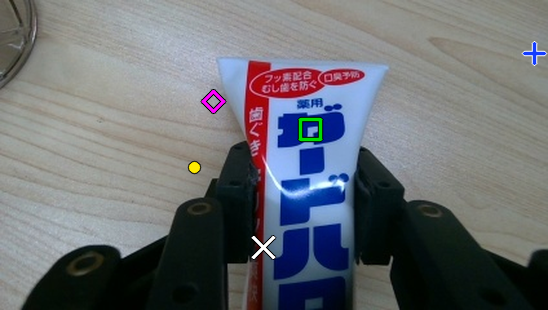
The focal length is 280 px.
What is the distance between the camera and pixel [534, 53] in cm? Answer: 12.9 cm.
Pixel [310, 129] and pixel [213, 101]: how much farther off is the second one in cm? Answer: Pixel [213, 101] is 3.4 cm farther back.
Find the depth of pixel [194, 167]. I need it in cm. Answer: Maybe 11.3 cm.
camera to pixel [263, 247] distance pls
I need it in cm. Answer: I'd say 7.8 cm.
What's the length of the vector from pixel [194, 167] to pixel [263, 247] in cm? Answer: ~5.0 cm
